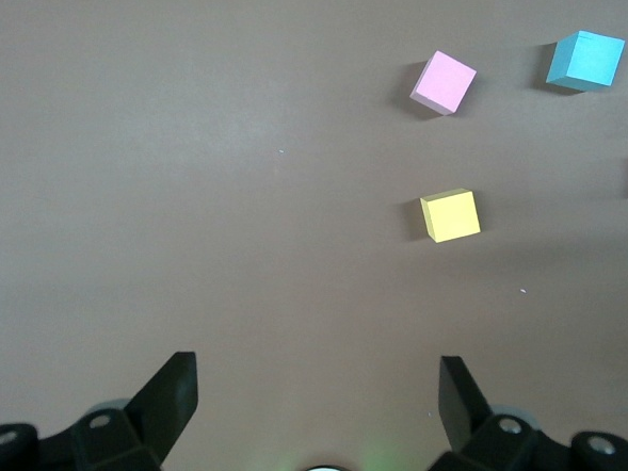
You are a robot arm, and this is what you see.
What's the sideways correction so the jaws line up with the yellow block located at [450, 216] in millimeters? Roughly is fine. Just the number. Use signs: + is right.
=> 157
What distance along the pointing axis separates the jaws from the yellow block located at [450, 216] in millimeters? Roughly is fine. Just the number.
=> 417
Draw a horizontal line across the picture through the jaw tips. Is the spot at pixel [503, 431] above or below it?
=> below
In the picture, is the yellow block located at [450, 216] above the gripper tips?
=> yes
